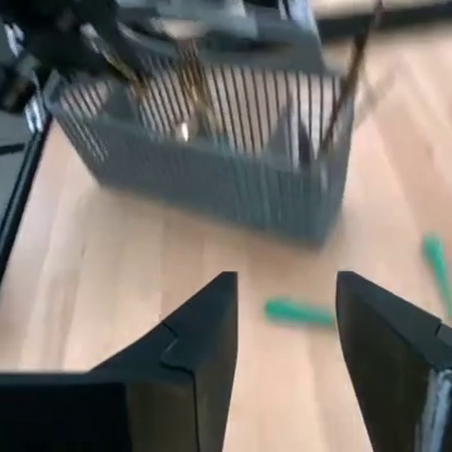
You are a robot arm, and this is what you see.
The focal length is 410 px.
(1) Up or down relative to the camera picture to get the arm pointing at the green handle located at (298, 312)?
Solution: down
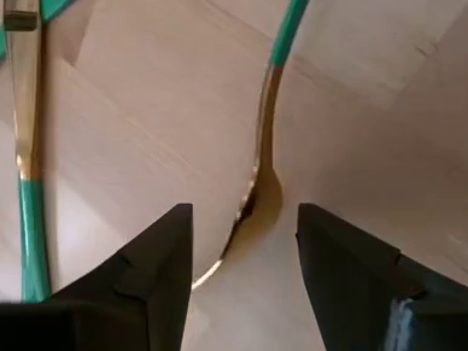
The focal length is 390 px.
(2) Up or down relative to the camera picture to get the arm pointing at the fork located at (261, 161)?
Solution: up
